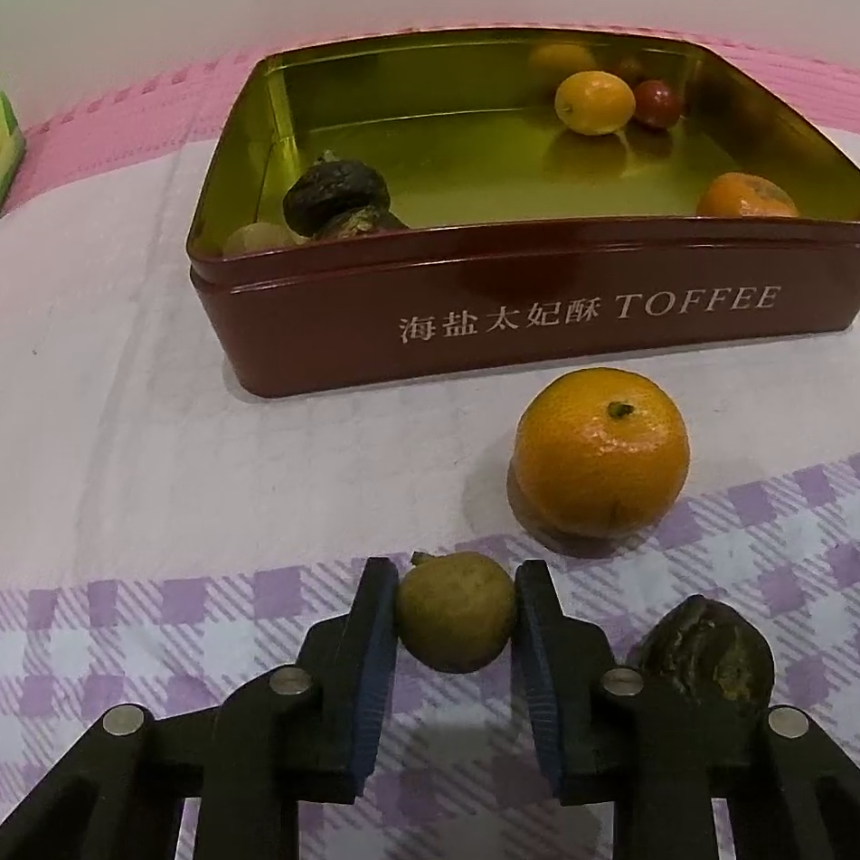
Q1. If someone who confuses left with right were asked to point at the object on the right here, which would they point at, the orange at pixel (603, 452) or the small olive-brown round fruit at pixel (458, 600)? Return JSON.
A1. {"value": "the small olive-brown round fruit"}

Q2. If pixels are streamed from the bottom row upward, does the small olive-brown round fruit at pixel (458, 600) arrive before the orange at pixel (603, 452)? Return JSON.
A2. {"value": "yes"}

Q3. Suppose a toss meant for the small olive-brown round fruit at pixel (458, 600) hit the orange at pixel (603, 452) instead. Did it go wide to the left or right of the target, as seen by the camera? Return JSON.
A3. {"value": "right"}

